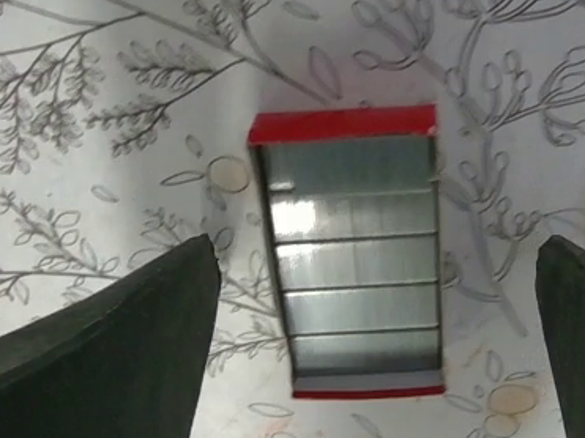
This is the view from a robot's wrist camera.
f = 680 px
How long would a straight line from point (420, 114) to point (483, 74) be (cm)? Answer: around 1.5 cm
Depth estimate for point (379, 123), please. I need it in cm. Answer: around 12.9 cm
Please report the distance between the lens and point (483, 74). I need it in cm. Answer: around 12.9 cm
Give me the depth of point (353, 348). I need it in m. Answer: around 0.157 m
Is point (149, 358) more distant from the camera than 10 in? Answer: no
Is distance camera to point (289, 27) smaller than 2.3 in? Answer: no
